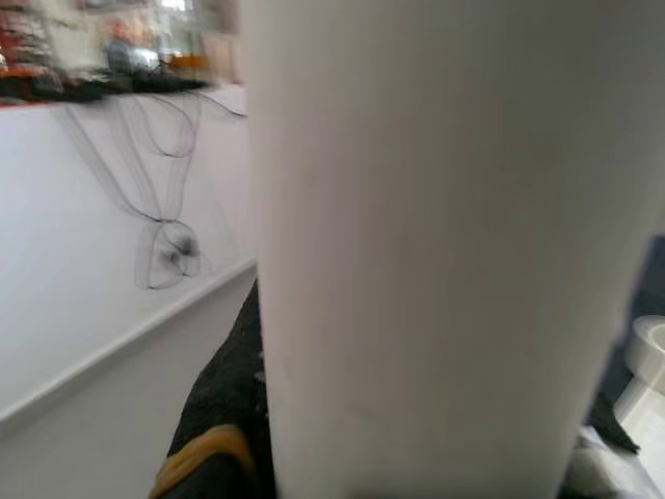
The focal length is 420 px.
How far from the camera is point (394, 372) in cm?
5.5

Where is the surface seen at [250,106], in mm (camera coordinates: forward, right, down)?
(53, -11, -17)

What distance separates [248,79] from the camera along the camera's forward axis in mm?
51

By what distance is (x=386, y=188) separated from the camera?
48mm

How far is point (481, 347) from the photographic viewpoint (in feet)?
0.173

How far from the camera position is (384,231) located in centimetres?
5.0

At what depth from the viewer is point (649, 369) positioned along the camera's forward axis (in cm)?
33.0

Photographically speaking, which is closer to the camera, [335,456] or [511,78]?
[511,78]

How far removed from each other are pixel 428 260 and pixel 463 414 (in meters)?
0.023

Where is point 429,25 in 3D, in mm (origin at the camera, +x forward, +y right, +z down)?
(42, 9, -22)

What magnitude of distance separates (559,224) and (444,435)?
3.3cm

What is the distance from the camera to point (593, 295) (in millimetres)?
51

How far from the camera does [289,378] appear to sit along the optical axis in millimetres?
62

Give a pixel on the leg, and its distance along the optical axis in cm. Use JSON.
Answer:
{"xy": [447, 251], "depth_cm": 4.9}

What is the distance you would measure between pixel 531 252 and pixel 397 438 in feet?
0.105
